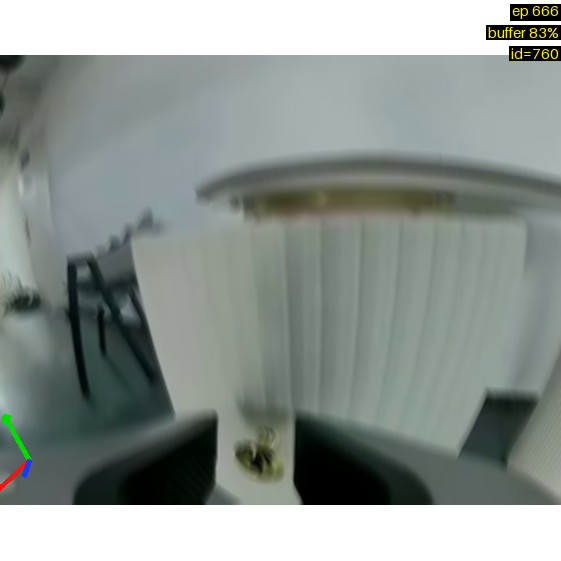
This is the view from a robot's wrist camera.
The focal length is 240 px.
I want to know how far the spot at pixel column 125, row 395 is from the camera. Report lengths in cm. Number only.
85.0
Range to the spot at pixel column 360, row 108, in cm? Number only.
68.2
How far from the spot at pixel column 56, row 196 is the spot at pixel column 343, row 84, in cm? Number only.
230.8
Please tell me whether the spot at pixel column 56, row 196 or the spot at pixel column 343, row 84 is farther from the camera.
spot at pixel column 56, row 196
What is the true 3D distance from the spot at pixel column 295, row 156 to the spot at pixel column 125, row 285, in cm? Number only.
92.6
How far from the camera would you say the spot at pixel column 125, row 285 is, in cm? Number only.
98.7
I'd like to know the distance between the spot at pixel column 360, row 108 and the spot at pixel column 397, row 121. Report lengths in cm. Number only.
12.3
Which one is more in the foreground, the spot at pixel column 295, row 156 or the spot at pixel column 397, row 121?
spot at pixel column 397, row 121
